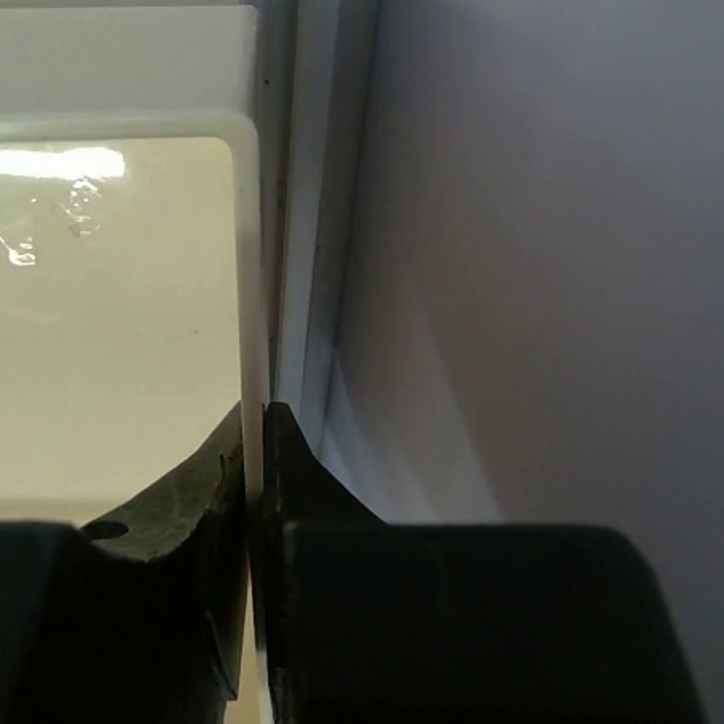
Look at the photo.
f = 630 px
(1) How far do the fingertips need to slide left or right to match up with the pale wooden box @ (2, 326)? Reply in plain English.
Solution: The side offset from the fingertips to the pale wooden box @ (2, 326) works out to 7.2 cm to the left.
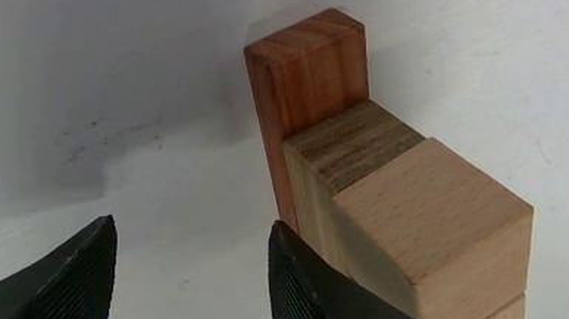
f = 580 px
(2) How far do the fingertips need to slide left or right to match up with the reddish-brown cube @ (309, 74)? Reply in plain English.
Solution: The side offset from the fingertips to the reddish-brown cube @ (309, 74) works out to 3.1 cm to the right.
